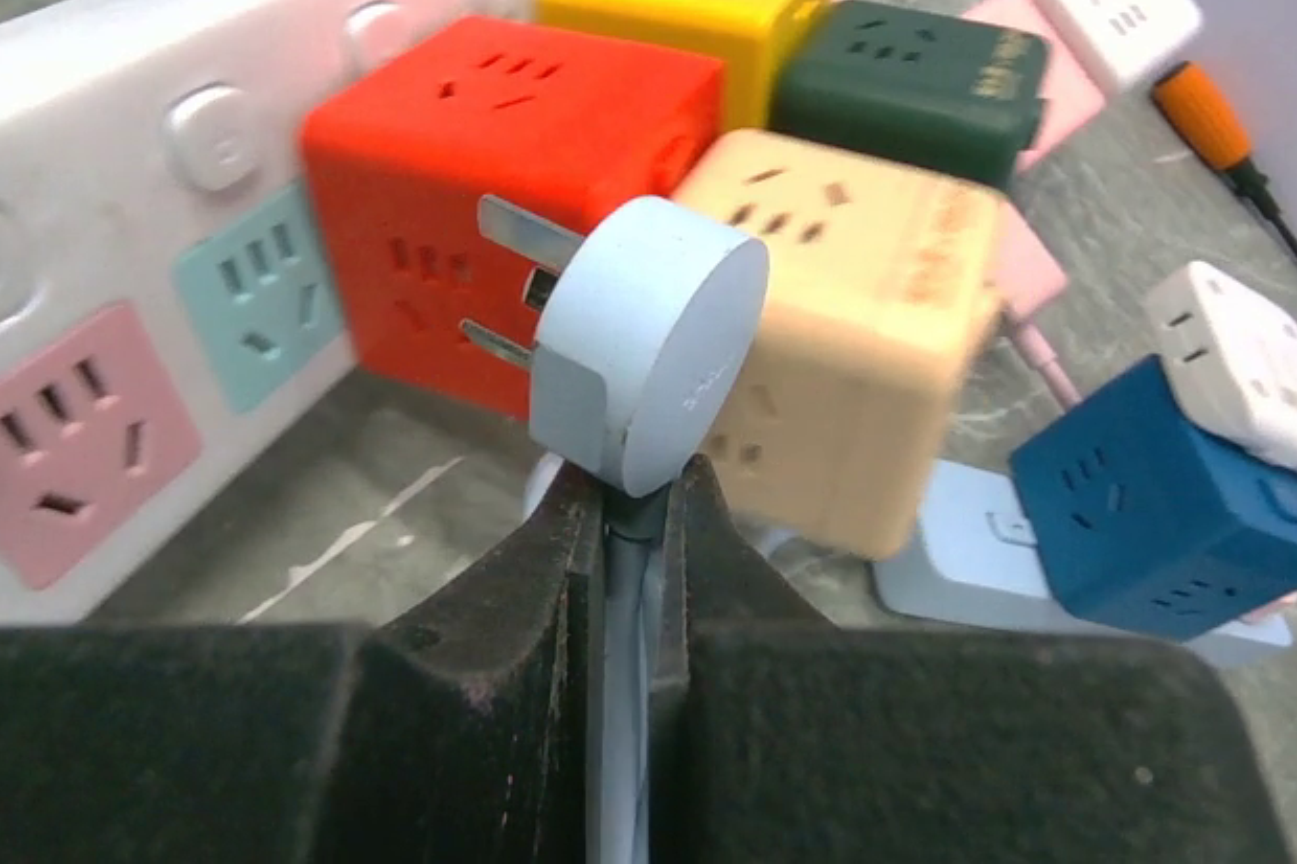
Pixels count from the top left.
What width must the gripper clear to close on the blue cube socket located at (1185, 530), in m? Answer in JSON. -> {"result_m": 0.065}
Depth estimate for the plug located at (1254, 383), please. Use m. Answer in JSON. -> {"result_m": 0.239}
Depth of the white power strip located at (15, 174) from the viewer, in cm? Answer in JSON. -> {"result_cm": 11.7}
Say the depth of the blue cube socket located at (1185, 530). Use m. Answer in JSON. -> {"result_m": 0.235}
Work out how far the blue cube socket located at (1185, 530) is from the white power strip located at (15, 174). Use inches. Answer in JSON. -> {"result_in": 10.1}
